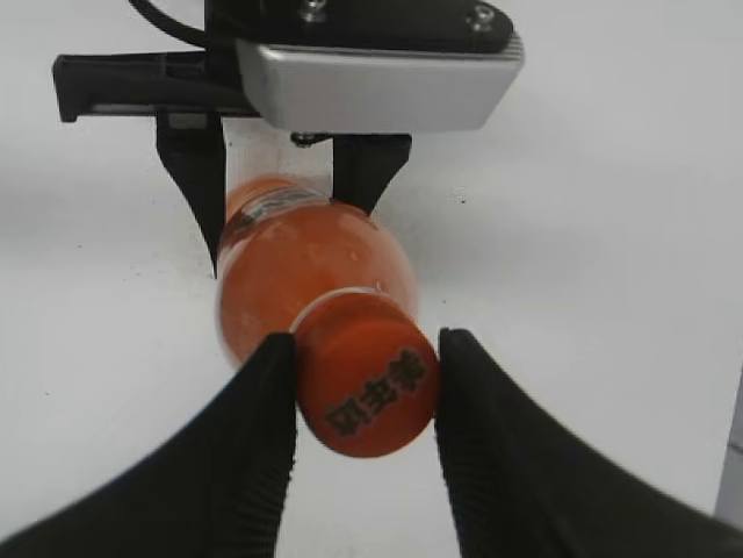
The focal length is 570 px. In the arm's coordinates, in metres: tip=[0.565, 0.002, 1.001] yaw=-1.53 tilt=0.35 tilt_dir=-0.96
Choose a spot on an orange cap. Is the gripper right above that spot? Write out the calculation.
Orange cap: at (368, 387)
Spot straight below the gripper: (368, 377)
Gap right in the picture ≈ -0.003 m
Gap up in the picture ≈ 0.003 m
Picture right, in the arm's axes = (cos(yaw), sin(yaw)) = (cos(-1.53), sin(-1.53)) = (0.041, -0.999)
Picture up, in the arm's axes = (-sin(yaw), cos(yaw)) = (0.999, 0.041)
Move = gap right × picture right + gap up × picture up = -0.003 × (0.041, -0.999) + 0.003 × (0.999, 0.041) = (0.003, 0.003) m
New position = tip + move = (0.565, 0.002) + (0.003, 0.003) = (0.568, 0.005) m
Length of the move = √(0.003² + 0.003²) = 0.004 m
Lined up (within 0.02 m)? 0.004 < 0.02, so yes
